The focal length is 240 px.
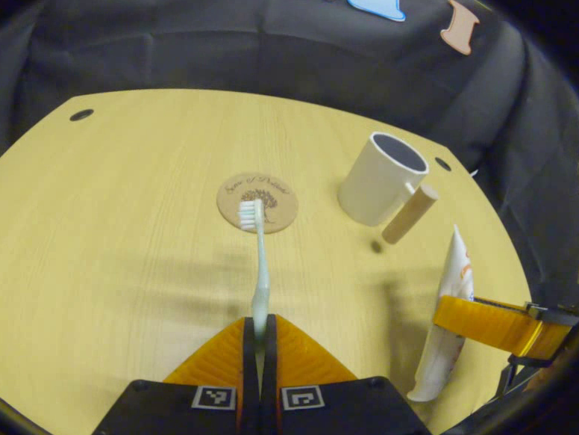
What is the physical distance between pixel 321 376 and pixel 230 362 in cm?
4.2

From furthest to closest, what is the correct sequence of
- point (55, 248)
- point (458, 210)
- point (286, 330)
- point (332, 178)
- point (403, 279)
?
point (458, 210)
point (332, 178)
point (403, 279)
point (55, 248)
point (286, 330)

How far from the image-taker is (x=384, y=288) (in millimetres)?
245

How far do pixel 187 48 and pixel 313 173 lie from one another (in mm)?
483

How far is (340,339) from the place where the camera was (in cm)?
19.5

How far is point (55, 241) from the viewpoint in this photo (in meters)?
0.165

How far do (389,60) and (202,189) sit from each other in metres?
0.609

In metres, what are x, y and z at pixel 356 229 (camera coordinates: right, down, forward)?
(0.084, 0.016, 0.292)

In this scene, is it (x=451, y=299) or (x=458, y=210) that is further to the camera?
(x=458, y=210)

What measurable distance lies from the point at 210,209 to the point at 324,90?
1.658 ft

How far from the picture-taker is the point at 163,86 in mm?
472

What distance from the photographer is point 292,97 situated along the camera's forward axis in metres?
0.554

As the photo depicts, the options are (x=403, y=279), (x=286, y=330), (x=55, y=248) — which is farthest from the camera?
(x=403, y=279)

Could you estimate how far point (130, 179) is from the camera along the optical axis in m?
0.246

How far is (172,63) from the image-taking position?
16.77 inches

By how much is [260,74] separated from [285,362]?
2.062 ft

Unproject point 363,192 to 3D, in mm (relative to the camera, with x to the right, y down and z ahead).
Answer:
(91, -34, 279)

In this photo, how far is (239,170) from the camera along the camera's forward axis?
302 millimetres

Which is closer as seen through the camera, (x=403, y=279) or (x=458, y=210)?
(x=403, y=279)

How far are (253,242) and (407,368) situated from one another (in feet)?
0.770

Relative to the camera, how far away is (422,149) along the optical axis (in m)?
0.551

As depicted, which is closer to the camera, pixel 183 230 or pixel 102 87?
pixel 183 230

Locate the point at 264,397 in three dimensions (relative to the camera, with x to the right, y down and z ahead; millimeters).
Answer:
(-6, 76, 65)
